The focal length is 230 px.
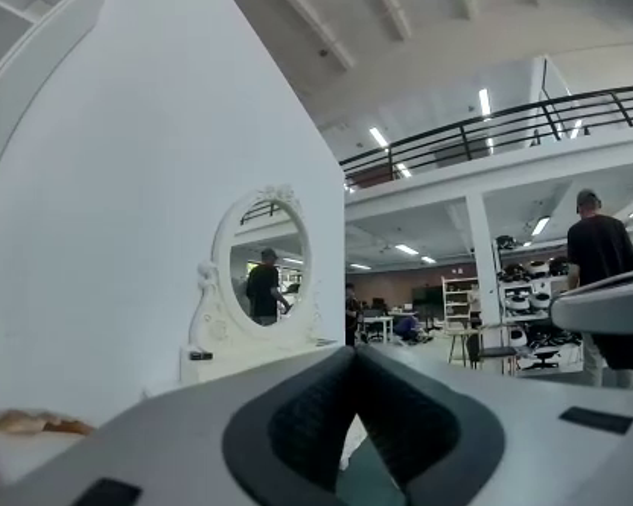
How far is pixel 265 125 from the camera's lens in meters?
1.10

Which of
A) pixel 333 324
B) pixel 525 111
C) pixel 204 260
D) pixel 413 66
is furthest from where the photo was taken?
pixel 413 66

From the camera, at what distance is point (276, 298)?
1062mm

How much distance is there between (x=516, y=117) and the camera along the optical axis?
2.31 metres

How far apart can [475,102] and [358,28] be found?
308.1 cm

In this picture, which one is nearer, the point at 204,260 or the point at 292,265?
the point at 204,260

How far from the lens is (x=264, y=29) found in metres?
3.33

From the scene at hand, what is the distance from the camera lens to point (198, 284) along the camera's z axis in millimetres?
794

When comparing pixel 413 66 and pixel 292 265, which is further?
pixel 413 66

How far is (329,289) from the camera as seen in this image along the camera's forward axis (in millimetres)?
1342

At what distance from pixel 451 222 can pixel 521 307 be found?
2.21 metres

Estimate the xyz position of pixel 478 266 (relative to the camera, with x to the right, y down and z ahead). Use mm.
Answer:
(1948, 204, 2361)

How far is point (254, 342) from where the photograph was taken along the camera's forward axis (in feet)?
2.97

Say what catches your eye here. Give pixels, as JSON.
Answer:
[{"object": "mirror", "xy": [262, 269]}]

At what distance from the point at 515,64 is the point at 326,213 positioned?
5.23 m

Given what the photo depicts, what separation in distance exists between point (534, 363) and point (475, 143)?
348.9 cm

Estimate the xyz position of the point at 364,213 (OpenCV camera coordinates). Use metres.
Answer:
(0.782, -0.653, 3.669)

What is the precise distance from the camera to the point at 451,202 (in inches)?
110.42
